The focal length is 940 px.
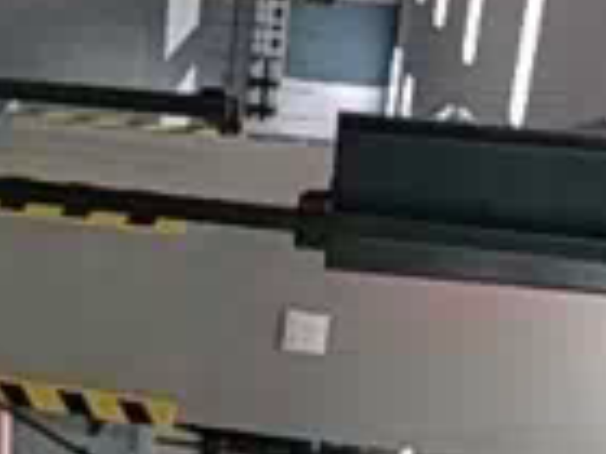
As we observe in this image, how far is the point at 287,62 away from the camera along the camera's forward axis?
36.630 feet

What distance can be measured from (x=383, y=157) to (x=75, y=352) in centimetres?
134.0

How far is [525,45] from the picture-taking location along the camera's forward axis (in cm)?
662.2

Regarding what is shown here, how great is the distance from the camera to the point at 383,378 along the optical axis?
9.268 ft

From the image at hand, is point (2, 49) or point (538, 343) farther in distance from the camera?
point (2, 49)

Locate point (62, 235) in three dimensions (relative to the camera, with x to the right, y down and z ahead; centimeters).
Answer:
(-69.5, 2.2, 268.9)

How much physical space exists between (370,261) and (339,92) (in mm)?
9354

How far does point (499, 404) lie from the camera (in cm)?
284.5

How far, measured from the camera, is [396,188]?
6.196 ft

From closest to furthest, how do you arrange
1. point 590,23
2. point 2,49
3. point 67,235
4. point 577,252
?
point 577,252
point 67,235
point 2,49
point 590,23

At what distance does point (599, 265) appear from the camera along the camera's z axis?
1.929 m

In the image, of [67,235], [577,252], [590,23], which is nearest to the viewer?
[577,252]

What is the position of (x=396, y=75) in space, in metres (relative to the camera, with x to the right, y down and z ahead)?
(1.097, -1.826, 11.162)

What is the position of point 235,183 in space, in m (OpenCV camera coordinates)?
(-0.210, -0.138, 2.884)

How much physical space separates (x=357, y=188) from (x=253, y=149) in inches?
55.77

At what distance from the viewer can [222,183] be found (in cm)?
286.8

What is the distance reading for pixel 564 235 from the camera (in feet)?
6.172

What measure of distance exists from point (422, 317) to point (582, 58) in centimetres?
324.1

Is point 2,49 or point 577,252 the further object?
point 2,49

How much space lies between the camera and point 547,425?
2.866 m

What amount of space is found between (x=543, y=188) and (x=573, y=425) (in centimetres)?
120.1

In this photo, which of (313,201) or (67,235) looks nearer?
(313,201)

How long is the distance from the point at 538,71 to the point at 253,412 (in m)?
4.284
